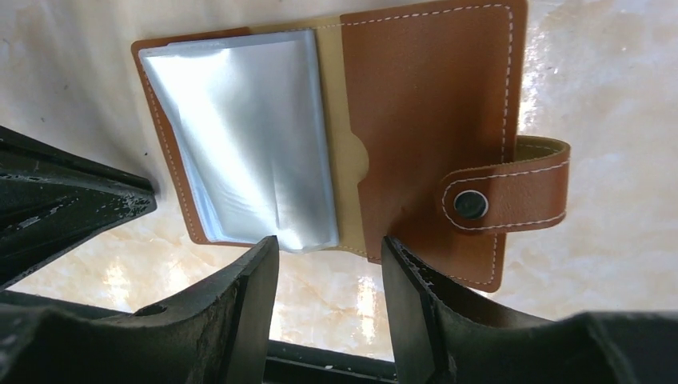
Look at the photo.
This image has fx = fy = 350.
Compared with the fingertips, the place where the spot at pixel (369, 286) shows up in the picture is lower.
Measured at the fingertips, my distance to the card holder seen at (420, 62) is 8.0 centimetres.
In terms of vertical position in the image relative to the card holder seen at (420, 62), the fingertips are further down.
